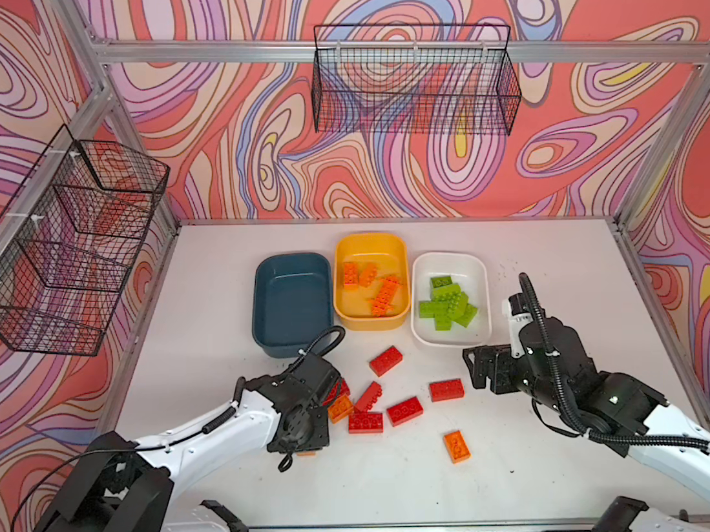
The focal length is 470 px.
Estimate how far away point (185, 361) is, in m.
0.983
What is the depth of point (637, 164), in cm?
116.9
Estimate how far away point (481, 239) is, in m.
1.210
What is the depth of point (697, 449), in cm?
48.7
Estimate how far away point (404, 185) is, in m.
1.217
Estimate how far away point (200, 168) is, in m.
1.151
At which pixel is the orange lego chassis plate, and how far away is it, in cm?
(384, 296), 106.1 cm
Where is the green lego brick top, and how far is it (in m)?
(447, 296), 1.058 m
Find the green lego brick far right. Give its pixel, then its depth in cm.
(465, 318), 102.4 cm
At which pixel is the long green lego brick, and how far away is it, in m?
(428, 310), 1.043 m
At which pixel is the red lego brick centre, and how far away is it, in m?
(406, 410), 0.893 m
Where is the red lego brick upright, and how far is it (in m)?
(373, 390), 0.914 m
